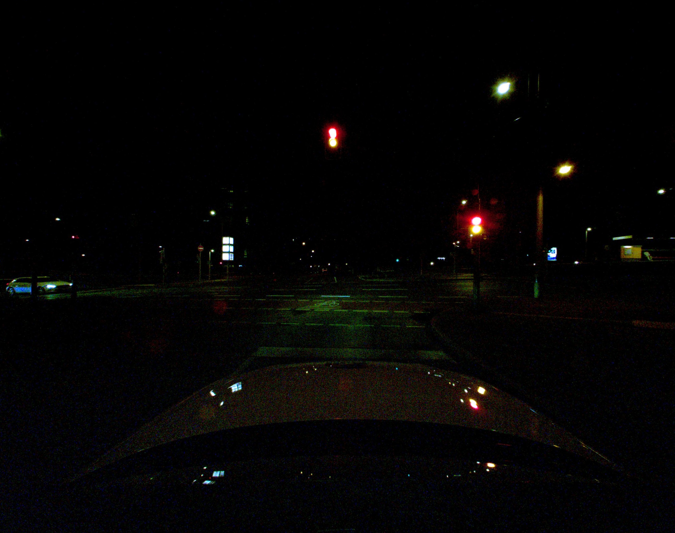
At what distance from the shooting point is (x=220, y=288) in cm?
2003

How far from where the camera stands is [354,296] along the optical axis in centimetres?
1324

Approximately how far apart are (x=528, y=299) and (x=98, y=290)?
31459 mm

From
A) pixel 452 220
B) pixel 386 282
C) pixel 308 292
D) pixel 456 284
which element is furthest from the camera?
pixel 452 220

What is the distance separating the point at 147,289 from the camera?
2228cm

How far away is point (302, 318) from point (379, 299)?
17.0 feet

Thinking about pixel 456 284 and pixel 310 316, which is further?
pixel 456 284

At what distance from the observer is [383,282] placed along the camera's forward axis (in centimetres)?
2140

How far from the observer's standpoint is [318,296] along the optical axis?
524 inches

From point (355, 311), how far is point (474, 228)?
4813 millimetres

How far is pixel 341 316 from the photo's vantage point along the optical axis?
7.91m

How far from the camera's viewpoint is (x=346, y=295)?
13.6 metres

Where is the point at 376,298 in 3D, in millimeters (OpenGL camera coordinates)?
(1944, -1558, -12620)

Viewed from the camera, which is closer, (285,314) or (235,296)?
(285,314)

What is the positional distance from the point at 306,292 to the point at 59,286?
71.0 ft

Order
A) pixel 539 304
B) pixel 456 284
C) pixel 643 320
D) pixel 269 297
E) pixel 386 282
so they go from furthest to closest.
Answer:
pixel 386 282 > pixel 456 284 > pixel 269 297 > pixel 539 304 > pixel 643 320

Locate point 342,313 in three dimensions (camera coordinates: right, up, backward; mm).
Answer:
(167, -1536, -8402)

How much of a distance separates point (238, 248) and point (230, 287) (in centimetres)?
4192

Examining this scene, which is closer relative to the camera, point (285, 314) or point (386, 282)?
point (285, 314)

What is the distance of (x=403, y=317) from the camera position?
7.74m

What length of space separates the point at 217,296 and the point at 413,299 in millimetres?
10211

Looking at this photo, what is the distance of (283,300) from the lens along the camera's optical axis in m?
11.5

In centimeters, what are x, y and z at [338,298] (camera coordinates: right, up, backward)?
(6, -154, -1262)
